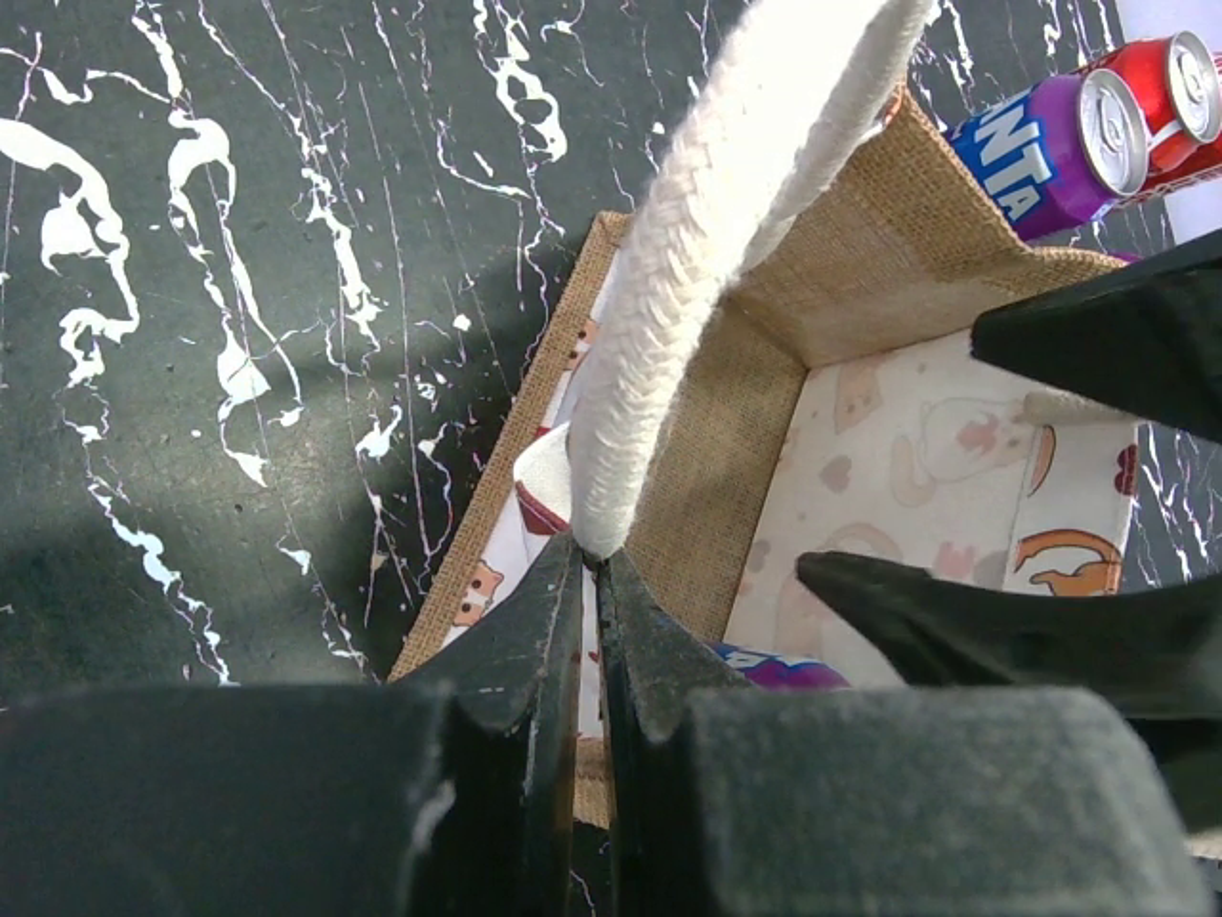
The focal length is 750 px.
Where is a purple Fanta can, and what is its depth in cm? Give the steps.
Location: (1058, 151)
Endpoints: (1027, 90), (1091, 218)
Size in pixels = √((1091 − 1027)² + (218 − 90)²) = 143 px
Physical size ≈ 6.1 cm
Depth = focal length × physical size / size in pixels = 750 × 6.1 / 143 = 32.0 cm
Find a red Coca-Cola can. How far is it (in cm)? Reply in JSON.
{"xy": [1169, 75], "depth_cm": 34.0}
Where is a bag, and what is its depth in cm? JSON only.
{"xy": [701, 405], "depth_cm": 33.1}
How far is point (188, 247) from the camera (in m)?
0.236
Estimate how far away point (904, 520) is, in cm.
27.3
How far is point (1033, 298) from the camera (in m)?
0.206
